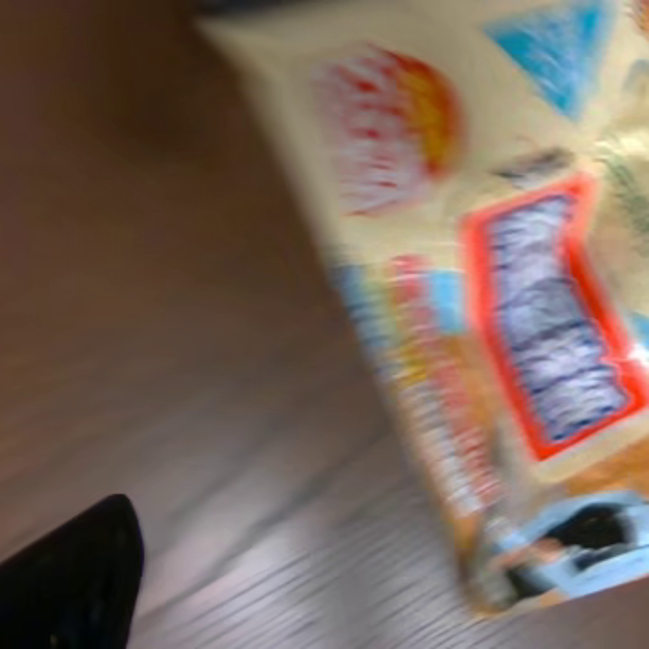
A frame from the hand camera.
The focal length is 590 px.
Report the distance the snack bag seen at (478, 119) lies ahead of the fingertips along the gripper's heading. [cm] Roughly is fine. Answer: Something like 9 centimeters.
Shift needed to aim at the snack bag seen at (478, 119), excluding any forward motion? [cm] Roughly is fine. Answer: It needs 2 centimeters to the right and 6 centimeters up.
